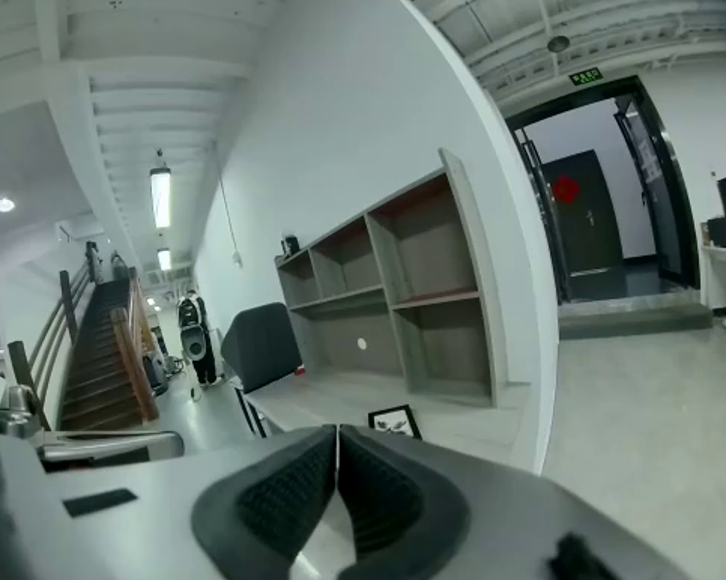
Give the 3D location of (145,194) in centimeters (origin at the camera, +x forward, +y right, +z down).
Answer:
(195.7, -258.8, -125.3)

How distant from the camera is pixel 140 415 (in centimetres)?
155.3

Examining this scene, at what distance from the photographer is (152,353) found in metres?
2.682

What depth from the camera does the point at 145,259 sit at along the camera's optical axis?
10.843ft

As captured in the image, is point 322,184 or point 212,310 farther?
point 212,310

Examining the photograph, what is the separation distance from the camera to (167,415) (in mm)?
1740

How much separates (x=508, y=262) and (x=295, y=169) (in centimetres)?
99.9

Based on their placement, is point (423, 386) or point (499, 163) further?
point (423, 386)

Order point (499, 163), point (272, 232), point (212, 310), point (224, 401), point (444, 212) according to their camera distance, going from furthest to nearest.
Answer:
point (212, 310) → point (224, 401) → point (272, 232) → point (444, 212) → point (499, 163)

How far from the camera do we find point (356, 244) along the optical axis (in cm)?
85.7

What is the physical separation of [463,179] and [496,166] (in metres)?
0.095

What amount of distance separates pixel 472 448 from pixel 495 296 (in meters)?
0.345

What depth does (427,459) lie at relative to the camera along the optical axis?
0.068 metres

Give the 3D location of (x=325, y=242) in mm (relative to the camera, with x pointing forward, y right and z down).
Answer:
(836, -138, -179)

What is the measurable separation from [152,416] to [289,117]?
2.999 m

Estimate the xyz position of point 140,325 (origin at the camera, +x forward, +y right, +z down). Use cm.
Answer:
(274.5, -373.0, 50.4)

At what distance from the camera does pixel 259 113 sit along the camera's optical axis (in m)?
1.168

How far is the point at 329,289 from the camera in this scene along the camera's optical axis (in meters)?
0.877

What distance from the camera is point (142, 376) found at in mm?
1645

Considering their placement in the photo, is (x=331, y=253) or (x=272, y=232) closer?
(x=331, y=253)

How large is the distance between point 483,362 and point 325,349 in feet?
2.548

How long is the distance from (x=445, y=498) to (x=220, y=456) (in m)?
0.078

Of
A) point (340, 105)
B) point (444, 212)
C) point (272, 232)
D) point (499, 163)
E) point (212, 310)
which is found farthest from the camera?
point (212, 310)
